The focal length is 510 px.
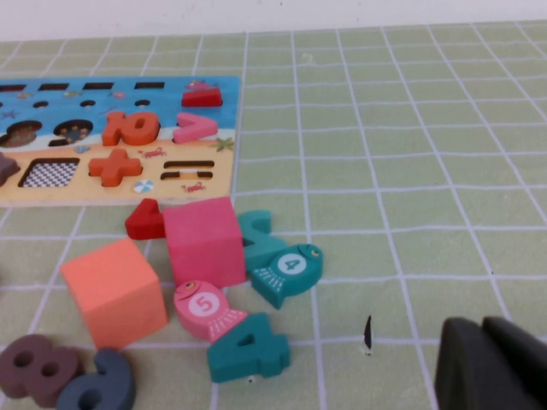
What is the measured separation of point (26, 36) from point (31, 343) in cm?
46.0

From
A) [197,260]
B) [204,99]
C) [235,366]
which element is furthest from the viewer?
[204,99]

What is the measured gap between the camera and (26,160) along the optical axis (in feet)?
1.254

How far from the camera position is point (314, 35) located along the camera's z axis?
1.884 feet

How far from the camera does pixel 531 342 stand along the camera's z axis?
9.9 cm

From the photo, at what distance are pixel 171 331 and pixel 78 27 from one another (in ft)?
1.473

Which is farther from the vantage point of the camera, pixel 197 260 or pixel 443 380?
pixel 197 260

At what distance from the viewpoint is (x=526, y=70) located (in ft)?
1.630

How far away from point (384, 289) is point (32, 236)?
0.707 ft

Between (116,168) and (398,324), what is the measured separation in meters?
0.212

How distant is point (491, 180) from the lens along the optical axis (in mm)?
362

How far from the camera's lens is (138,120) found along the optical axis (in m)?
0.410

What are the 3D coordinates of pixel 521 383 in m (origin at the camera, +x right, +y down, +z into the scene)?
(0.042, 0.028, 0.086)

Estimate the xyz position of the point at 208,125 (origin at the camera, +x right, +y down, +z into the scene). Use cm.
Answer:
(-4.6, -6.7, 40.3)

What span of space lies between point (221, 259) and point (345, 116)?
0.215 m

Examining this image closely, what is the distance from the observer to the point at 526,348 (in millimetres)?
96

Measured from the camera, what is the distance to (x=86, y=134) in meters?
0.409

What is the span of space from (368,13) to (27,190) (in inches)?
16.41

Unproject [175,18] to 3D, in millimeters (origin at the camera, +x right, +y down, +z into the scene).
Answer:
(-102, -216, 582)

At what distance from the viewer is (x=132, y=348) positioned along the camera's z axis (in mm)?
257

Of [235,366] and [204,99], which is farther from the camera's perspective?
[204,99]

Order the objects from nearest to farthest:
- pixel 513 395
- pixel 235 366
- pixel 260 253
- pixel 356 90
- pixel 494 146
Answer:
pixel 513 395 → pixel 235 366 → pixel 260 253 → pixel 494 146 → pixel 356 90

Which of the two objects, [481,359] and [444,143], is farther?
[444,143]
